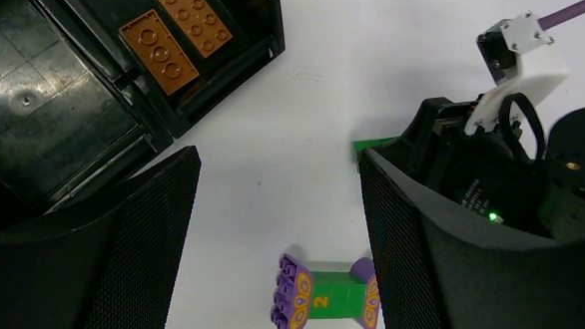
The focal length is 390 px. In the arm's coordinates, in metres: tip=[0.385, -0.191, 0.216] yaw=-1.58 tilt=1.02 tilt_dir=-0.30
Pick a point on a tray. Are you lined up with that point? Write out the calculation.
Tray: pixel (35, 97)
Going straight down, the gripper lands at: (189, 144)
Gap right in the image: about -0.114 m
Gap up in the image: about 0.035 m
Image right, in the arm's axes = (cos(yaw), sin(yaw)) = (cos(-1.58), sin(-1.58)) = (-0.009, -1.000)
Image up, in the arm's axes = (-sin(yaw), cos(yaw)) = (1.000, -0.009)
Move = gap right * image right + gap up * image up = -0.114 * (-0.009, -1.000) + 0.035 * (1.000, -0.009) = (0.036, 0.114) m
Target = tip + move = (0.385, -0.191) + (0.036, 0.114) = (0.421, -0.077) m
Length of the move = sqrt(0.036^2 + 0.114^2) = 0.120 m
Lined up (within 0.02 m)? 0.120 >= 0.02, so no
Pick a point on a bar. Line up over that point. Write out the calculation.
Bar: pixel (324, 296)
Going straight down, the gripper lands at: (189, 144)
Gap right in the image: about 0.119 m
Gap up in the image: about -0.137 m
Image right, in the arm's axes = (cos(yaw), sin(yaw)) = (cos(-1.58), sin(-1.58)) = (-0.009, -1.000)
Image up, in the arm's axes = (-sin(yaw), cos(yaw)) = (1.000, -0.009)
Move = gap right * image right + gap up * image up = 0.119 * (-0.009, -1.000) + (-0.137) * (1.000, -0.009) = (-0.138, -0.118) m
Target = tip + move = (0.385, -0.191) + (-0.138, -0.118) = (0.247, -0.309) m
Length of the move = sqrt((-0.138)^2 + (-0.118)^2) = 0.182 m
Already lined up (within 0.02 m)? 0.182 >= 0.02, so no
